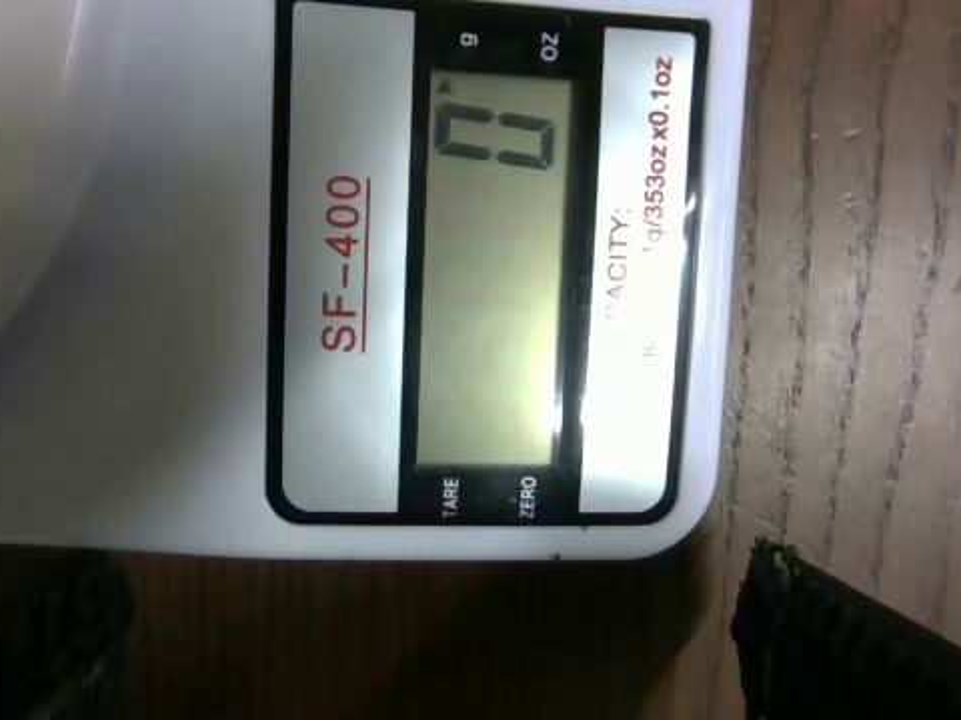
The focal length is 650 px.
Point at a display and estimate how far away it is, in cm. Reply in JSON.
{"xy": [489, 411], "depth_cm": 8.8}
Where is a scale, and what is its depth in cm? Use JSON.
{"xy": [357, 351], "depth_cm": 8.7}
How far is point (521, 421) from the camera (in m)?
0.089
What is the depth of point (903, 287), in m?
0.102
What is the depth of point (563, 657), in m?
0.108
